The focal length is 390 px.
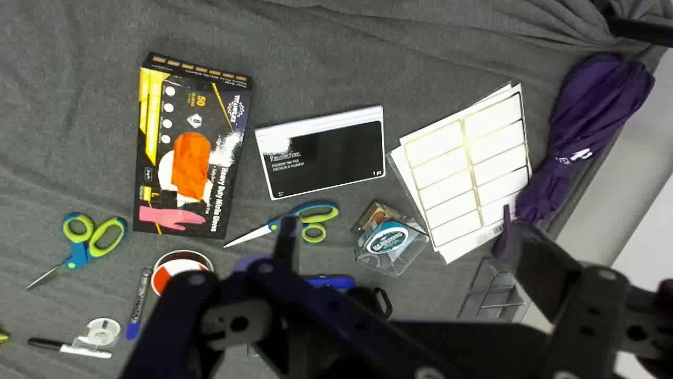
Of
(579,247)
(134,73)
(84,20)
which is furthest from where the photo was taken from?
(579,247)

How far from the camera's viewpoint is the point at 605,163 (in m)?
0.756

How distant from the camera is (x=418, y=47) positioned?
22.04 inches

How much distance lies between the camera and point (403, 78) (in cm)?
58.2

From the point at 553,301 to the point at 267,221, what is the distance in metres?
0.574

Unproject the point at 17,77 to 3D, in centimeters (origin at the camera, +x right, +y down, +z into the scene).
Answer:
(-39.2, -14.1, 47.5)

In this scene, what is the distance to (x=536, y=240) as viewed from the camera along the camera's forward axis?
14.0cm

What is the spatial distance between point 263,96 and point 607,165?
26.32 inches

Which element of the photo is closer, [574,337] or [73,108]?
[574,337]

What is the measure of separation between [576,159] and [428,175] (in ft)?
0.837

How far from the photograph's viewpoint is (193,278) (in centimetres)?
10.5

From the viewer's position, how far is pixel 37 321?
67.5 cm

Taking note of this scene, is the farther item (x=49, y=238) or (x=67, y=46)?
(x=49, y=238)

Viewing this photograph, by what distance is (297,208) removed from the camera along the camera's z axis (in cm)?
66.5

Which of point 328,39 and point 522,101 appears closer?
point 328,39

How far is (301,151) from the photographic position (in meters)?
0.605

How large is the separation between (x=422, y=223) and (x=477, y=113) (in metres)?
0.228

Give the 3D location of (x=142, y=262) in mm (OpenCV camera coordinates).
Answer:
(-329, 121, 657)

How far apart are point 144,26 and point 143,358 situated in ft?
1.641

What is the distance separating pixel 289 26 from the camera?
0.510m

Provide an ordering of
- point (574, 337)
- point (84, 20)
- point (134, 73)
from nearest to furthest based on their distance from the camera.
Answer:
point (574, 337) < point (84, 20) < point (134, 73)

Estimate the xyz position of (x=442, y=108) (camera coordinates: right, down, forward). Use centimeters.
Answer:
(17.2, -13.5, 62.3)

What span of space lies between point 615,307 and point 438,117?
1.861ft
